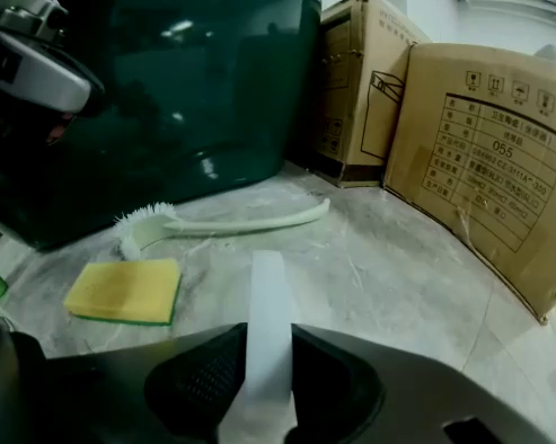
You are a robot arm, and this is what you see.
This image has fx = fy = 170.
Depth reading at the point at [415, 331]? Roughly is fine. Answer: 5 inches
Find the grey marbled floor and give the pixel. Answer: [395, 271]
Point to a white brush, then give the depth in inches. Answer: [217, 227], 10 inches
From this vantage point, how far off is the point at [204, 116]? Roughly is fine. Answer: 11 inches
